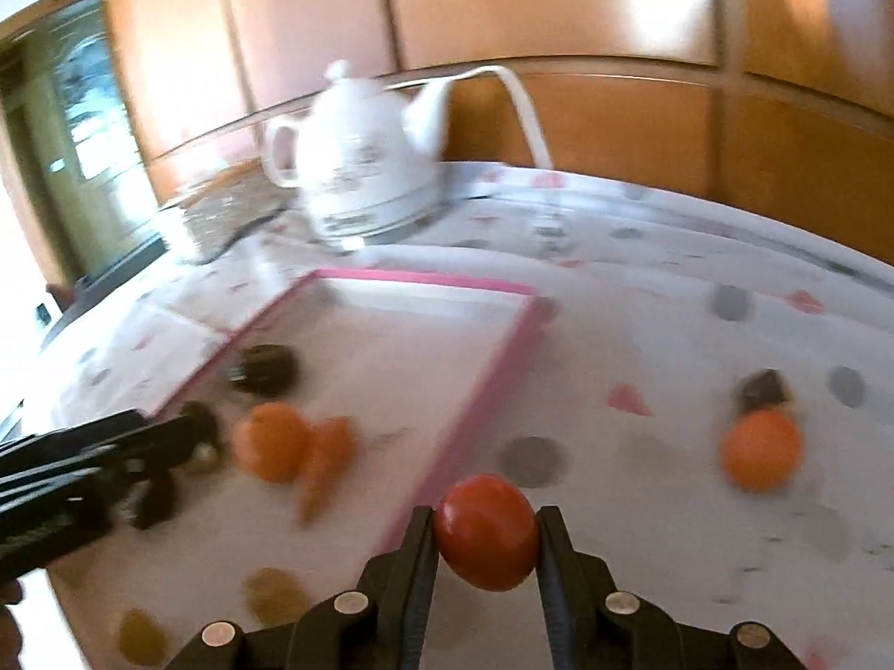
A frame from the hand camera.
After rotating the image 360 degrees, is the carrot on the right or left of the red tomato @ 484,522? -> left
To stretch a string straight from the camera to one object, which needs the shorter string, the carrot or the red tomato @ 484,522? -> the red tomato
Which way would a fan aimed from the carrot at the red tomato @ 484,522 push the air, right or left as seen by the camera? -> right
